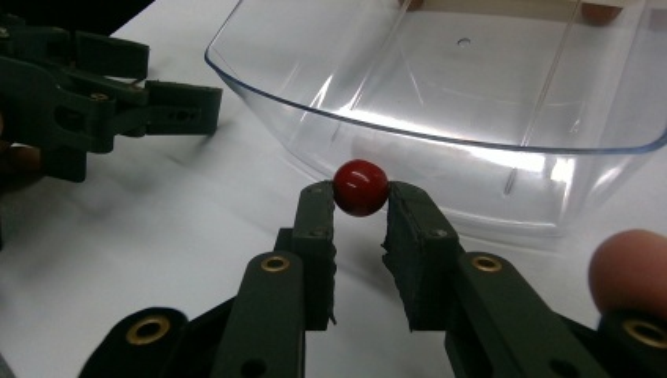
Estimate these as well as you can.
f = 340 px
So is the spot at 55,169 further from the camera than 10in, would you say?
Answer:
no
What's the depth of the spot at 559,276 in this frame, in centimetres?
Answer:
around 10.6cm
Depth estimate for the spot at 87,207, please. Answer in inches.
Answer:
around 7.0in
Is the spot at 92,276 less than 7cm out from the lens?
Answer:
no
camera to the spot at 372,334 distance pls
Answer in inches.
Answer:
around 4.3in
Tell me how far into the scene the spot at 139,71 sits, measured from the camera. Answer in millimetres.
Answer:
around 228mm
